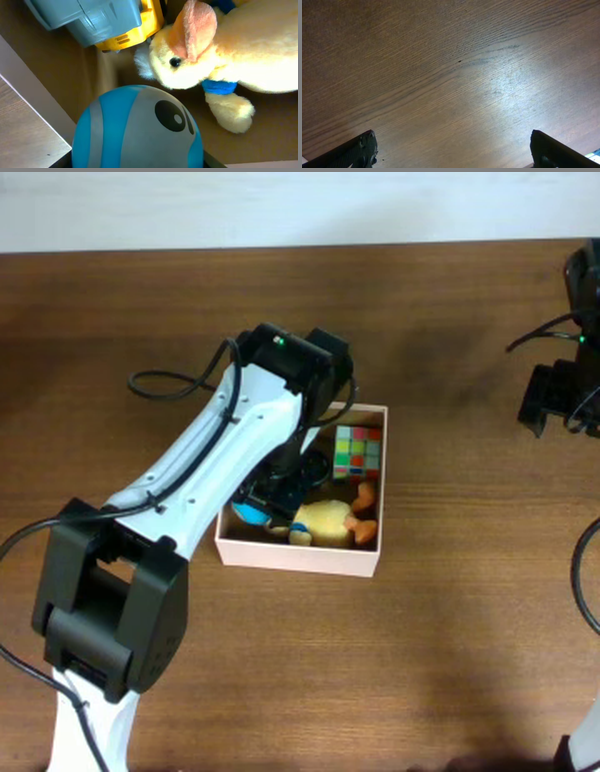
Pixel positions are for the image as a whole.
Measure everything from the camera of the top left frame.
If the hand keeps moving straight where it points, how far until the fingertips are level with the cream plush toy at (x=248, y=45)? about 2.6 centimeters
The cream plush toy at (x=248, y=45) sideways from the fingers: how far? 6.5 centimeters to the right
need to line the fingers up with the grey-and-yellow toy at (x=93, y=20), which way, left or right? left
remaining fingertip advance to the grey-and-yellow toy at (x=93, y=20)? about 1.2 centimeters
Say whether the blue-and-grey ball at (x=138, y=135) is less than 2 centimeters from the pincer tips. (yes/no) no
